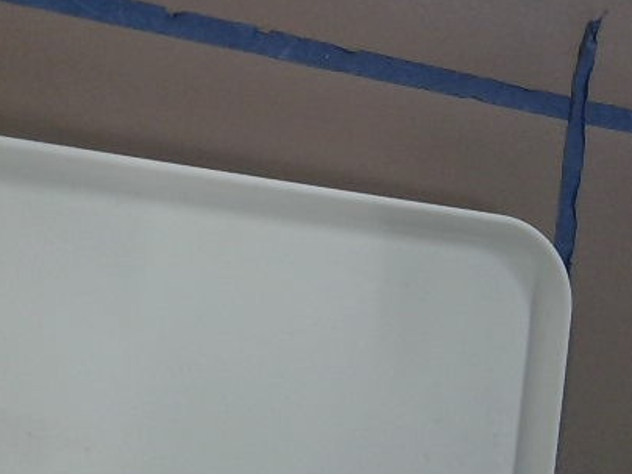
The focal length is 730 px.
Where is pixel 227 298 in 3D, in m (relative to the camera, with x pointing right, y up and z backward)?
(-0.031, -0.022, -0.254)

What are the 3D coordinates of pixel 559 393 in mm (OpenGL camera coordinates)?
(96, -62, -281)

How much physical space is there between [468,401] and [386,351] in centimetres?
4.0

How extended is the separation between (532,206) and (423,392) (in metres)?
0.087

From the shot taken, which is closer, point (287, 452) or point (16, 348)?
point (16, 348)

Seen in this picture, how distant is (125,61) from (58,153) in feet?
0.130

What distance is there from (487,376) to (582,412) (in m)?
0.049

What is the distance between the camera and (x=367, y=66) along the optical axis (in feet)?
0.891

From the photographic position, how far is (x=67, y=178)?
0.785ft

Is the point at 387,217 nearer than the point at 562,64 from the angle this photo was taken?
Yes

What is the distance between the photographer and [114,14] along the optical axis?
0.811ft

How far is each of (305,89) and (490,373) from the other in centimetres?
13.0

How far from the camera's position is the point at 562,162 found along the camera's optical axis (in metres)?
0.294

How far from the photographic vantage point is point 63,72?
24.3 cm

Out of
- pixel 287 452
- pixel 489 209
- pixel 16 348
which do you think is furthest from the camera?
pixel 489 209

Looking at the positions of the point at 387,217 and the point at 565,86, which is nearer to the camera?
the point at 387,217

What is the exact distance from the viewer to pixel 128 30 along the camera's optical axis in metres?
0.248

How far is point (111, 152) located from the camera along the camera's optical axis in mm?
246

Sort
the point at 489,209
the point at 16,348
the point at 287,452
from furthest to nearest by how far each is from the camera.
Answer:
the point at 489,209 → the point at 287,452 → the point at 16,348

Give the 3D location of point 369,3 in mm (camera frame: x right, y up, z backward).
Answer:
(20, 87, -272)

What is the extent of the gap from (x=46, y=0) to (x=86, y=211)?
7.0 centimetres

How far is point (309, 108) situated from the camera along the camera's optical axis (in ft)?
0.870

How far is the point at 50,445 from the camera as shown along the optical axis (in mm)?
239
